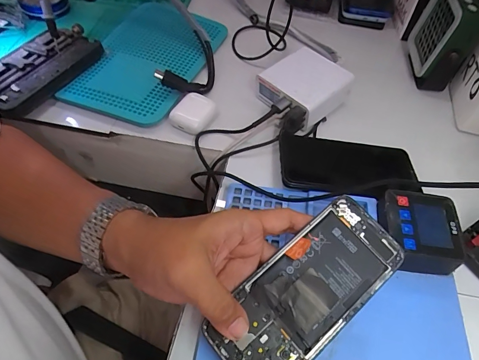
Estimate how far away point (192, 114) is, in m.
0.386
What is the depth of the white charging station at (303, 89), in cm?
42.3
